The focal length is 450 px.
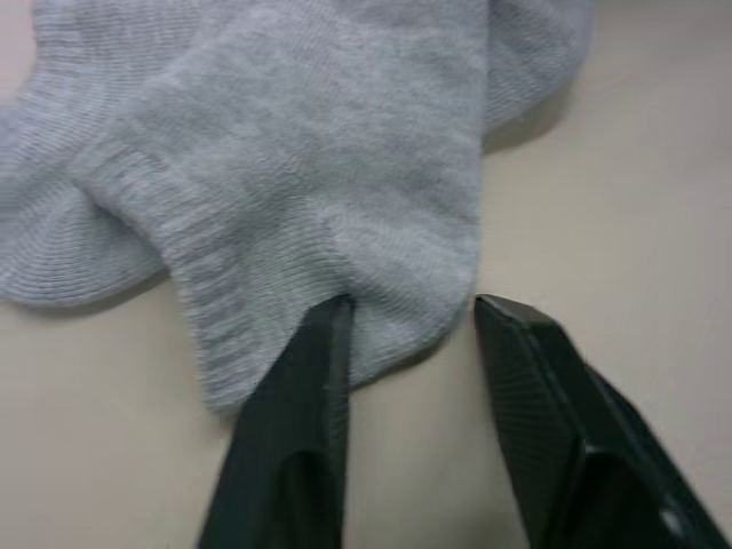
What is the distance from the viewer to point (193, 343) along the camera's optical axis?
0.283 feet

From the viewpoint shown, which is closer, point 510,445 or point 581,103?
point 510,445

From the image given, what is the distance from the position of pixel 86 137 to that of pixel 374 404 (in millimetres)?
87

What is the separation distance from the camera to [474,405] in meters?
0.092

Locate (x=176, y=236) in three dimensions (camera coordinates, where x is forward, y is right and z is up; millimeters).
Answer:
(84, -35, 7)

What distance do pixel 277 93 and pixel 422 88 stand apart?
3.4 centimetres

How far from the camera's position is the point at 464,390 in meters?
0.093

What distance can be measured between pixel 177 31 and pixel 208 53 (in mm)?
22

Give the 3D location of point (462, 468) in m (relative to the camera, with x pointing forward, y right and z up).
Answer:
(0.087, 0.019, -0.038)

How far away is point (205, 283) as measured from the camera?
0.281ft

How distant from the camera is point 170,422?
8.8cm

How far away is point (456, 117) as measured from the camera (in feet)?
0.349

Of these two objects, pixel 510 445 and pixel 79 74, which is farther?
pixel 79 74

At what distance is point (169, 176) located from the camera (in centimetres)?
8.7

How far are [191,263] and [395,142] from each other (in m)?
0.051

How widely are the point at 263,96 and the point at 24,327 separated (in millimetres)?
71

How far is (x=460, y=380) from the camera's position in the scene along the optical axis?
93mm

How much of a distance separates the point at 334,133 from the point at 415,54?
0.097 ft

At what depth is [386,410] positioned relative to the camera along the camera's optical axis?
92 millimetres

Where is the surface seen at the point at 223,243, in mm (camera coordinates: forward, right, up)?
(87, -27, 6)

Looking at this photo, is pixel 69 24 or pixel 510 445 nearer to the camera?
pixel 510 445
